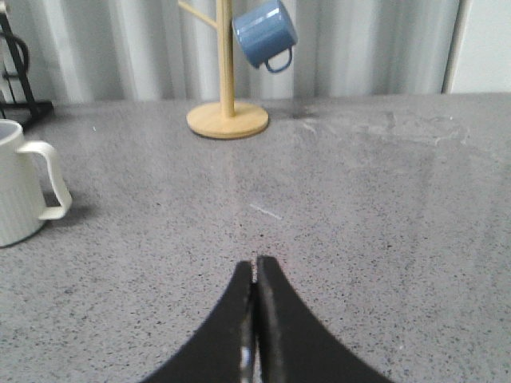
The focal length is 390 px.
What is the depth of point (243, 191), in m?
0.441
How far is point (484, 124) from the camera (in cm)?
59.0
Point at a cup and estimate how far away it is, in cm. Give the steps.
Pixel: (265, 32)
Endpoints: (244, 52), (293, 26)
Size in the image = √((293 − 244)² + (52 − 26)²) = 55 px
Real size ≈ 7.6 cm
Distance from the camera = focal length × real size / size in the image = 390 × 7.6 / 55 = 53.9 cm
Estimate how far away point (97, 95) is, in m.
0.751
